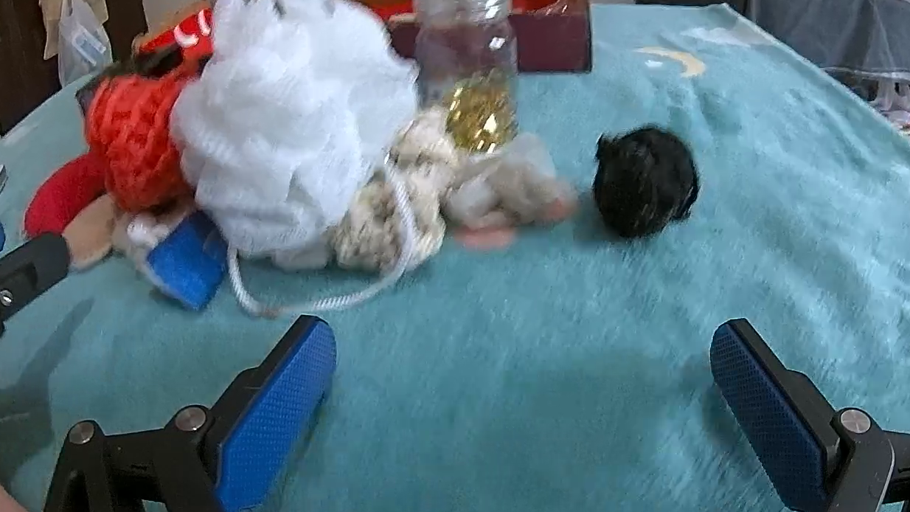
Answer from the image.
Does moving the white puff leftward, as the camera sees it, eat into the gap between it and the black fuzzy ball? No.
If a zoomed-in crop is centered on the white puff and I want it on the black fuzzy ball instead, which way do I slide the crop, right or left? Right.
